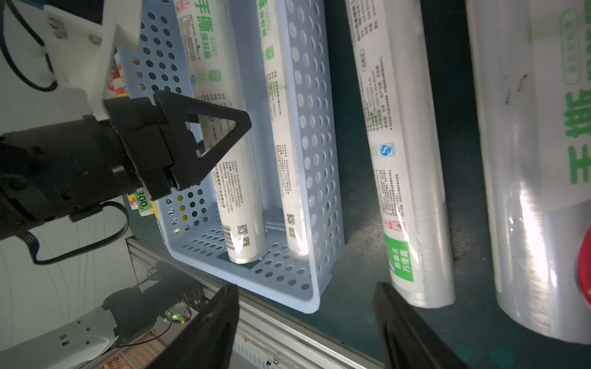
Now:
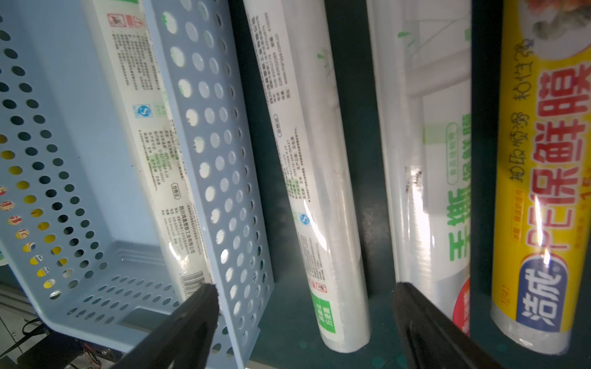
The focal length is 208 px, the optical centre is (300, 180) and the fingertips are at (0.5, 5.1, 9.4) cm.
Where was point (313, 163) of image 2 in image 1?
[397, 89]
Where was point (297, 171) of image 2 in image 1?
[380, 100]
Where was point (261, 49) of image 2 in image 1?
out of view
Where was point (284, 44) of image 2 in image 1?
out of view
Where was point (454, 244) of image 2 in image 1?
[577, 161]
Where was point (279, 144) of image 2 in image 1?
[362, 79]
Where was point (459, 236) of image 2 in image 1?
[585, 151]
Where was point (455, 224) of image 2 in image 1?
[577, 136]
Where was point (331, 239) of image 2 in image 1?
[412, 170]
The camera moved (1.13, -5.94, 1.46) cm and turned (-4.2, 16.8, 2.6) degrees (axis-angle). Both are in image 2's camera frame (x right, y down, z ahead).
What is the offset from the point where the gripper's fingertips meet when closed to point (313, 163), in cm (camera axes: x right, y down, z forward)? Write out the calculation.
In image 1: (397, 89)
Lens distortion: small
Without the rotation = (397, 89) rotated by (4.2, -16.8, -2.6) degrees = (328, 76)
Disparity in y = 76 - 163 = -87 px
Pixels from centre = 76 - 180 = -104 px
Depth = (focal length * move down - pixels from centre * move ahead) / disparity = (208 * (-5.94) - (-104) * 1.46) / (-87) = (-1235.52 - (-151.84)) / (-87) = -1083.68 / (-87) = 12.5 cm
Right of the camera = (x - centre x) * depth / focal length = (313 - 300) * 12.5 / 208 = 0.8 cm
Down from the camera = (y - centre y) * depth / focal length = (163 - 180) * 12.5 / 208 = -1.0 cm
Offset = (right, down, depth) - fingertips = (0.8, -1.0, 12.5) - (0.5, 5.1, 9.4) = (0.3, -6.1, 3.1) cm
Would closing now pinch that exact spot? no
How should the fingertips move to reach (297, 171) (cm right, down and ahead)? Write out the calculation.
In image 1: (380, 100)
Lens distortion: small
Without the rotation = (380, 100) rotated by (4.2, -16.8, -2.6) degrees = (313, 86)
Disparity in y = 86 - 171 = -85 px
Pixels from centre = 86 - 180 = -94 px
Depth = (focal length * move down - pixels from centre * move ahead) / disparity = (208 * (-5.94) - (-94) * 1.46) / (-85) = (-1235.52 - (-137.24)) / (-85) = -1098.28 / (-85) = 12.9 cm
Right of the camera = (x - centre x) * depth / focal length = (297 - 300) * 12.9 / 208 = -0.2 cm
Down from the camera = (y - centre y) * depth / focal length = (171 - 180) * 12.9 / 208 = -0.6 cm
Offset = (right, down, depth) - fingertips = (-0.2, -0.6, 12.9) - (0.5, 5.1, 9.4) = (-0.7, -5.7, 3.5) cm
Would closing now pinch that exact spot? no
